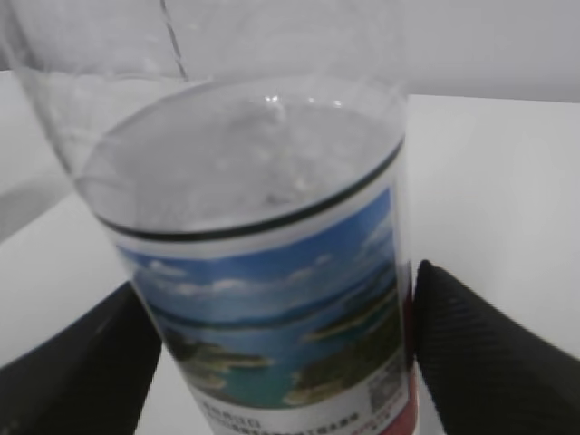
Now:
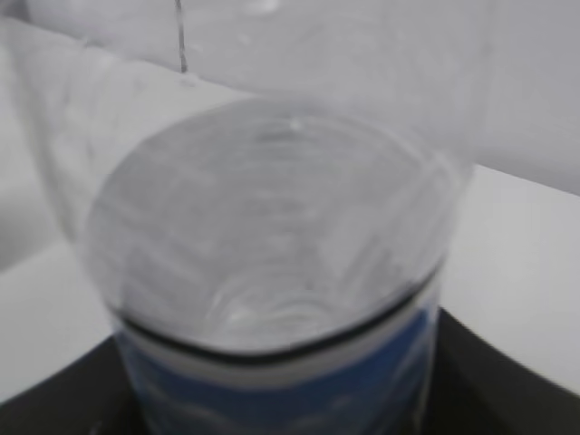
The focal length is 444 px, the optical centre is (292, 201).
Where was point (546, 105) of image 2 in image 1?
[522, 40]
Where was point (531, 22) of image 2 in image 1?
out of view
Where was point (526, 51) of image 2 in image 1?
out of view
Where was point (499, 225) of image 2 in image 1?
[493, 157]
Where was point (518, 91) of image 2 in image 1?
[493, 33]
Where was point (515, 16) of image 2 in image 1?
out of view
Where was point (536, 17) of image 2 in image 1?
out of view
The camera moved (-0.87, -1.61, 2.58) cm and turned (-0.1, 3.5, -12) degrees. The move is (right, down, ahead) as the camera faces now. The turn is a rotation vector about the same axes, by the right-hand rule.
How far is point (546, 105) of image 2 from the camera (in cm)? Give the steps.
In image 1: (522, 40)
Lens distortion: small
Without the rotation = (522, 40) rotated by (0.1, -3.5, 12) degrees = (516, 91)
Shift in x = 516 − 546 = -30 px
Pixels from centre = 516 − 292 = 224 px
Depth = (focal length × move right − pixels from centre × move ahead) / shift = (444 × (-0.87) − 224 × 2.58) / (-30) = (-386.28 − 577.92) / (-30) = -964.2 / (-30) = 32.1 cm
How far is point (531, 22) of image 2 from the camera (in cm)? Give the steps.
In image 1: out of view, so can't triangulate
Depth ≈ 29.6 cm
